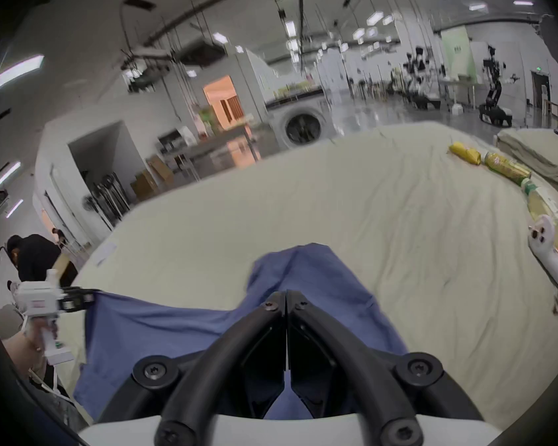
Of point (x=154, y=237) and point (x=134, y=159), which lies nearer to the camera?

point (x=154, y=237)

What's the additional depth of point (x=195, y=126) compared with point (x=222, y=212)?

about 495.4 cm

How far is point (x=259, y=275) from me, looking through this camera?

about 29.7 cm

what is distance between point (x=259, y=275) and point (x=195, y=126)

about 683.6 cm

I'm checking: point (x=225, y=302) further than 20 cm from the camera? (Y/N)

Y

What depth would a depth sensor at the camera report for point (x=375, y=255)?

about 26.6 cm

